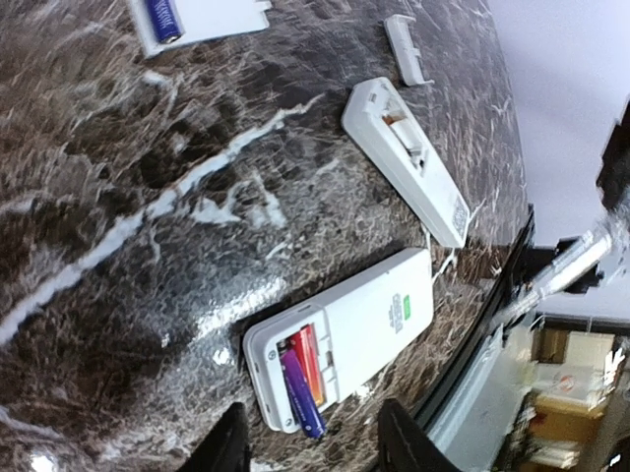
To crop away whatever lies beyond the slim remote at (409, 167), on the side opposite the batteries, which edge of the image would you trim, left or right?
right
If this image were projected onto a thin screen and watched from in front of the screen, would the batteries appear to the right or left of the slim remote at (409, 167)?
left
